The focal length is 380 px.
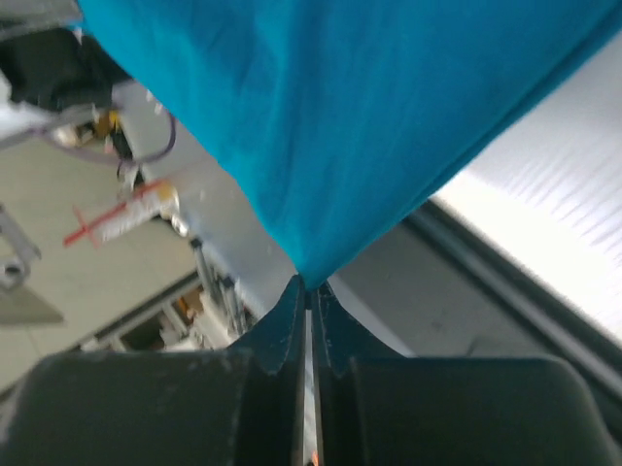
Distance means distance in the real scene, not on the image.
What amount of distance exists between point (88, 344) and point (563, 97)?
115.72 inches

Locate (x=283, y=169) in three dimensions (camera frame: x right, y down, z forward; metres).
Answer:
(-0.011, -0.026, 0.149)

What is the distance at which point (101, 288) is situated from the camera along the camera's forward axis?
2687mm

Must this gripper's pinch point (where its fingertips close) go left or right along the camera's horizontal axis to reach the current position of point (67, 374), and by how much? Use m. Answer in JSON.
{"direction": "left", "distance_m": 0.020}

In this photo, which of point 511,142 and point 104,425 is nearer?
point 104,425

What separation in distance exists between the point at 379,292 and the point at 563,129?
0.201 metres

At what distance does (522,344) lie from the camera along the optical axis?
237mm

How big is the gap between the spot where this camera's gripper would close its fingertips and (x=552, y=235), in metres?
0.128

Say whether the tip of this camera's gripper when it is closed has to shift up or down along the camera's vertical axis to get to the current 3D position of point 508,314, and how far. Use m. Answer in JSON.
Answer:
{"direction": "down", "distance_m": 0.032}

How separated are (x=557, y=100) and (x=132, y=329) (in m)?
2.914

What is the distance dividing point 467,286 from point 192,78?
20.2 cm

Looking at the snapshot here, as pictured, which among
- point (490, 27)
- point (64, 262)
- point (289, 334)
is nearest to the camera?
point (289, 334)

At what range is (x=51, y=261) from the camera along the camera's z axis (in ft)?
8.889

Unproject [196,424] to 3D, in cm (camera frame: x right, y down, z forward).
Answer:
(-0.9, 1.5, 3.0)

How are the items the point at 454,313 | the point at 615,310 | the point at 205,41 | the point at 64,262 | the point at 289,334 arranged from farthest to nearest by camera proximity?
the point at 64,262
the point at 454,313
the point at 615,310
the point at 205,41
the point at 289,334

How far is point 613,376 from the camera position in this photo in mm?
201

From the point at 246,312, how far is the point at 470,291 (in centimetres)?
67.9

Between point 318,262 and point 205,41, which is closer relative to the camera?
point 318,262

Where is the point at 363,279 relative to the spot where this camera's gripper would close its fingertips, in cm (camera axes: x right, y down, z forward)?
(4.8, 2.2, 18.8)

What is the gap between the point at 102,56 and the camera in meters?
0.411

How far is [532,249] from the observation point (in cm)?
19.9

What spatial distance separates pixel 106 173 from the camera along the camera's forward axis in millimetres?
3180

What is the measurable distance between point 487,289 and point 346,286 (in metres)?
0.154

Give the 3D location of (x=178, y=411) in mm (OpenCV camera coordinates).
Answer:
(-11, 14, 30)

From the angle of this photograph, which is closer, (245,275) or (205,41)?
(205,41)

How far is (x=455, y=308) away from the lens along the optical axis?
0.874 feet

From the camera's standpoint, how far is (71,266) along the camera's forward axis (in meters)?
2.721
